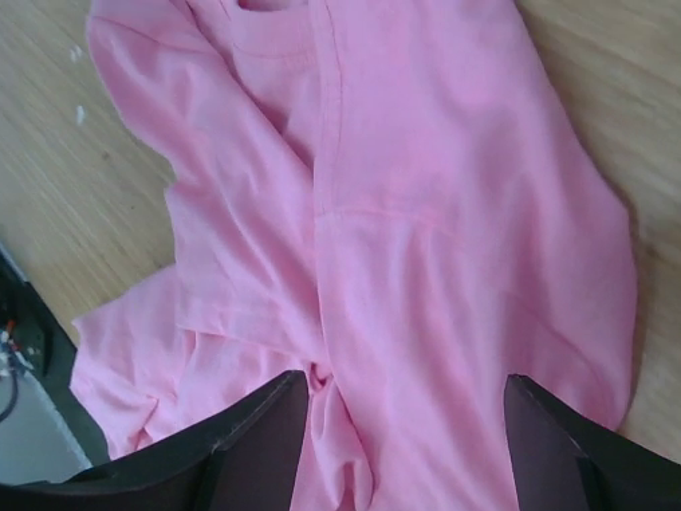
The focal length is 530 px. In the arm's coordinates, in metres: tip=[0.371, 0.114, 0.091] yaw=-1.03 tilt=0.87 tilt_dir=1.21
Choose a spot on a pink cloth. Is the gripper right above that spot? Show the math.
Pink cloth: at (400, 224)
Where the gripper would land: (498, 341)
Offset right in the image: about -0.045 m
Offset up in the image: about 0.041 m
Image right, in the arm's axes = (cos(yaw), sin(yaw)) = (cos(-1.03), sin(-1.03)) = (0.515, -0.857)
Image up, in the arm's axes = (-sin(yaw), cos(yaw)) = (0.857, 0.515)
Move = offset right * image right + offset up * image up = -0.045 * (0.515, -0.857) + 0.041 * (0.857, 0.515) = (0.012, 0.060) m
Goal = tip + move = (0.371, 0.114) + (0.012, 0.060) = (0.383, 0.174) m
Length of the move = sqrt(0.012^2 + 0.060^2) = 0.061 m
Lined up (within 0.02 m)? 0.061 >= 0.02, so no
